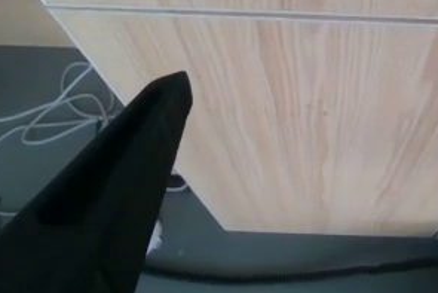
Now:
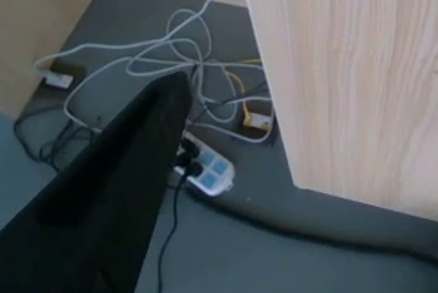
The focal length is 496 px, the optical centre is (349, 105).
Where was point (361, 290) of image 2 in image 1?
out of view
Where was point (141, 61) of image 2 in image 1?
[38, 128]
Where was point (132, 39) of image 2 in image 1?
[23, 105]
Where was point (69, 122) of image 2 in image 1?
out of view
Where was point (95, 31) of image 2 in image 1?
out of view
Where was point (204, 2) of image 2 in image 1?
hidden
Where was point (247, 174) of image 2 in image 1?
[173, 228]
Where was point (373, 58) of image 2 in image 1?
[257, 111]
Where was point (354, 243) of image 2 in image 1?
[296, 275]
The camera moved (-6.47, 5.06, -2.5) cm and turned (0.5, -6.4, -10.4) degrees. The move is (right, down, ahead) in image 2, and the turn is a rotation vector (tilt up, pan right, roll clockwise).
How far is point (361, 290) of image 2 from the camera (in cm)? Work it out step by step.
In image 1: out of view, so can't triangulate
Depth ≈ 98.7 cm
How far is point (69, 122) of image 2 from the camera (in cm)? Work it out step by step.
In image 1: out of view, so can't triangulate
Depth ≈ 111.6 cm
